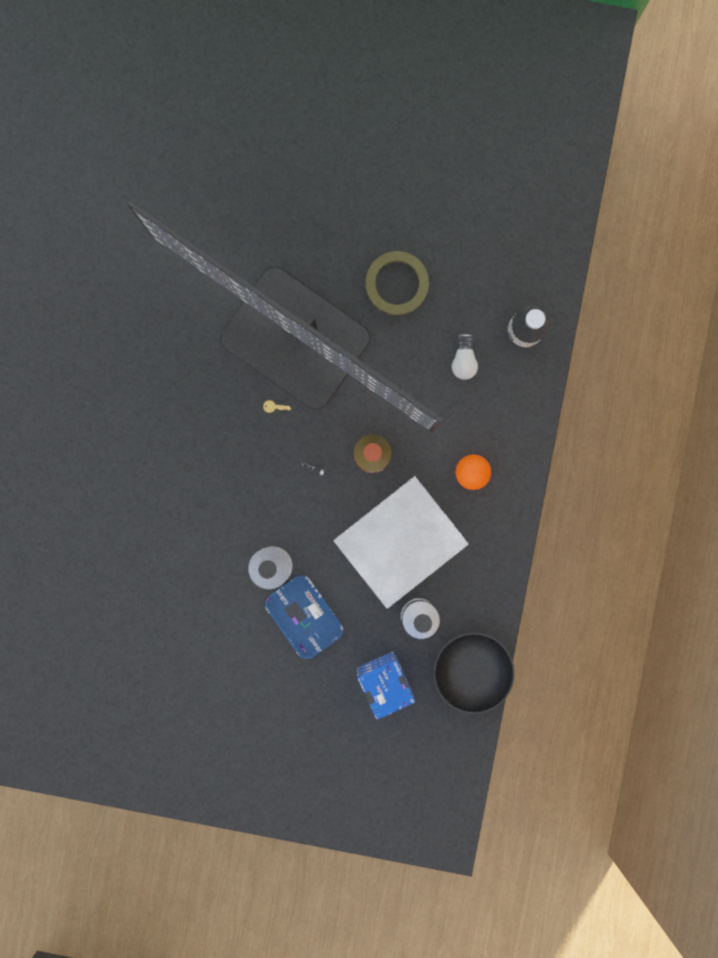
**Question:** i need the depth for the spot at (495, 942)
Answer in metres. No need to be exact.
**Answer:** 4.1 m.

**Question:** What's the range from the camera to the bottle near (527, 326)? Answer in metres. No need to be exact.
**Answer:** 3.3 m.

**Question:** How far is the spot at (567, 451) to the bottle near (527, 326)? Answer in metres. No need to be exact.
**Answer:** 0.9 m.

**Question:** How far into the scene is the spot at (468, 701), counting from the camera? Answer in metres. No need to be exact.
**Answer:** 3.5 m.

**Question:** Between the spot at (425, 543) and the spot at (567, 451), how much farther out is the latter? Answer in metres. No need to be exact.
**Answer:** 0.7 m.

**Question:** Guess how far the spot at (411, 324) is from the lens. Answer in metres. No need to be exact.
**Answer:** 3.5 m.

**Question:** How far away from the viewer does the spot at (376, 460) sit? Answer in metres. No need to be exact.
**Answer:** 3.3 m.

